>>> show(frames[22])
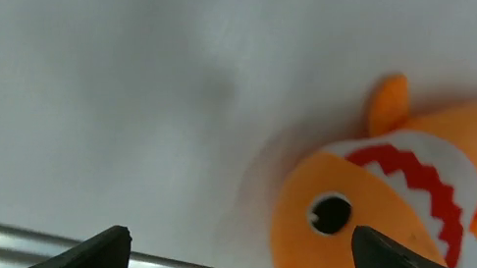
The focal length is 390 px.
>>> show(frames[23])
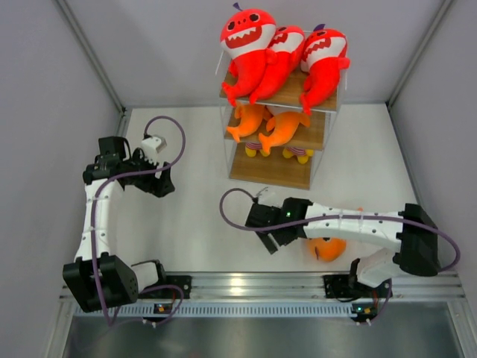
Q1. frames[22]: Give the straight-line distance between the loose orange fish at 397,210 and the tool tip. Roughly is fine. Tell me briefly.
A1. Estimated at 97 mm.

